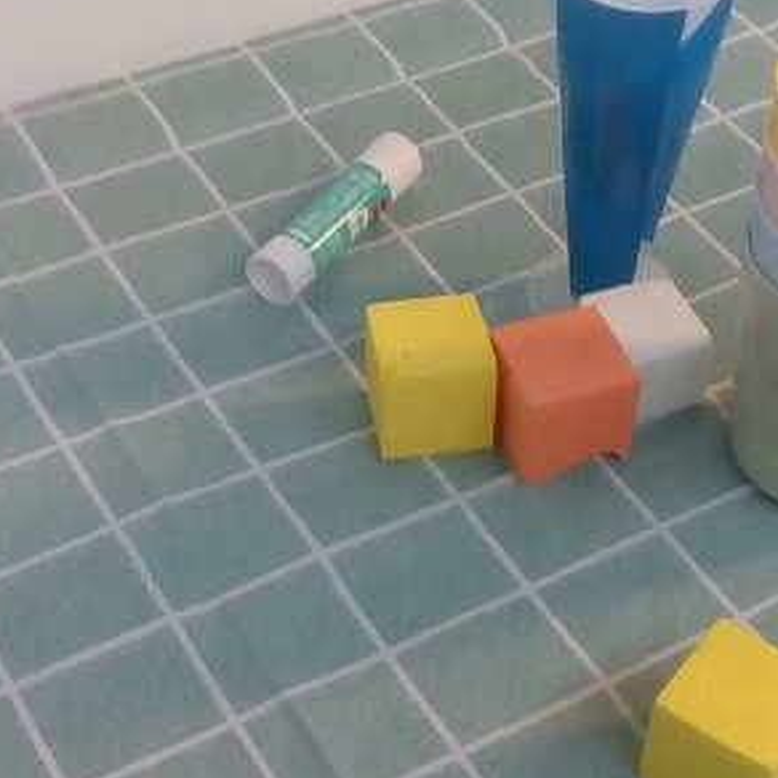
Please compute the straight-line distance between the white block seen at <651, 318> and the yellow cube seen at <734, 726>. In centimetres, please. Roughly is fine. Just the number. Answer: 16
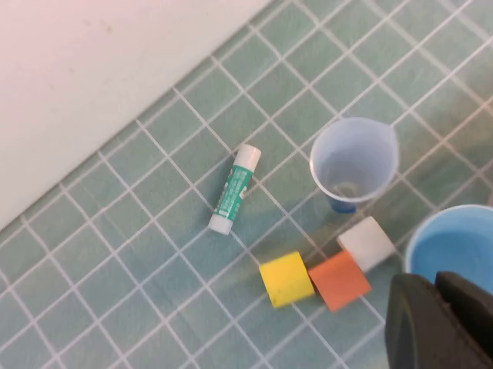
Please compute the straight-line distance between the light blue cup seen at <454, 241> and the yellow block seen at <285, 276>. In centimetres, please. Roughly is fine. Just the number. Answer: 14
